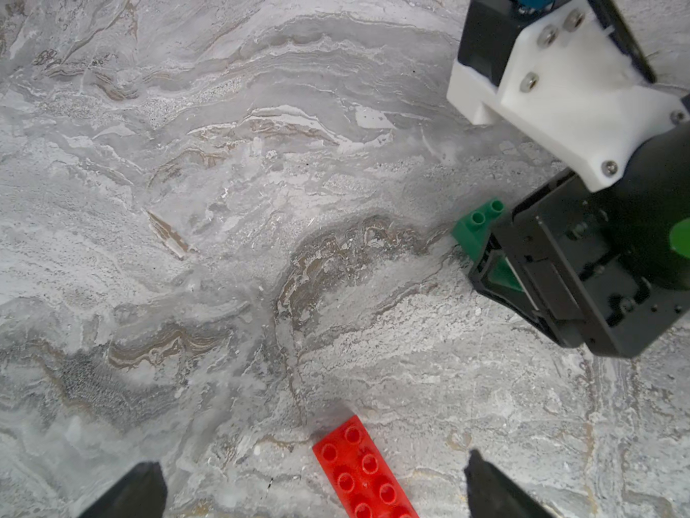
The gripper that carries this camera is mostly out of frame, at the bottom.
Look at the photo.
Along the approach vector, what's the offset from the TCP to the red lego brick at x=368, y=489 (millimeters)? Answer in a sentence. To be level with the red lego brick at x=368, y=489, the gripper must still advance 59 mm.
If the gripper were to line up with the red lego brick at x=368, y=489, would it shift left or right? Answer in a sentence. Relative to the gripper, the red lego brick at x=368, y=489 is on the right.
